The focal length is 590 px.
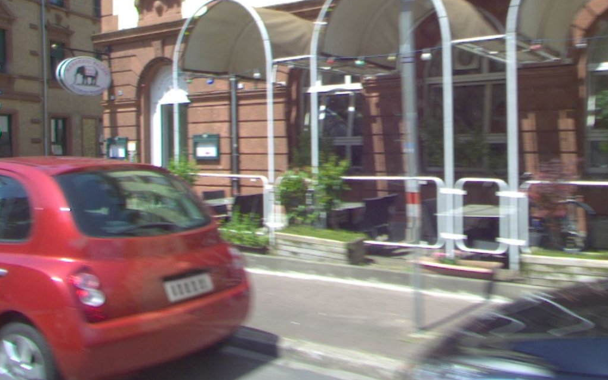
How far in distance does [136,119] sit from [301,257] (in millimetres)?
7792

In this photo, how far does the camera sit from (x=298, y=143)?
11.3 m

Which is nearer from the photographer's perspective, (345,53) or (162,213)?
(162,213)

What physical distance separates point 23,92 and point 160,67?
16.1m

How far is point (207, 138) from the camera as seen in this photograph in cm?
1225

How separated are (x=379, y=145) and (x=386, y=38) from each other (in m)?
1.94

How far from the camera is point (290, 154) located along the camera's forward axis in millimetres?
11361

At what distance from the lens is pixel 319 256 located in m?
7.15

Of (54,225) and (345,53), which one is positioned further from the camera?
(345,53)

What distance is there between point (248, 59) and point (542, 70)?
4.95 m

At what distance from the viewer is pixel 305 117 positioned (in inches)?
454

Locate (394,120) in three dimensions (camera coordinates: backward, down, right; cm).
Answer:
(-981, -113, 154)

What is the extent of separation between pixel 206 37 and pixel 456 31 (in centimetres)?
431

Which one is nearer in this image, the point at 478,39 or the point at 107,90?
the point at 478,39

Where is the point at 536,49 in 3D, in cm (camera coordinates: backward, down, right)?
(-660, -160, 276)

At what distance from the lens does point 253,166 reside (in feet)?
38.9

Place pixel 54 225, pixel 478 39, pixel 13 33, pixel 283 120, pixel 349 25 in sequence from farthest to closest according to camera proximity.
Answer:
pixel 13 33
pixel 283 120
pixel 349 25
pixel 478 39
pixel 54 225

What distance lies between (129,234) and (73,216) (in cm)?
33

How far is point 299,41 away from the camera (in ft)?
28.6

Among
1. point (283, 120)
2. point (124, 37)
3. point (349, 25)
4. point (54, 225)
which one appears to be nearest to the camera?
point (54, 225)

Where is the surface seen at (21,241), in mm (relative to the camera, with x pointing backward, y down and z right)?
(-4375, 337, -1948)

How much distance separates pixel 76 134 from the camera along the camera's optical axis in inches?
1183

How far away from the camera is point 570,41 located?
7.93 meters
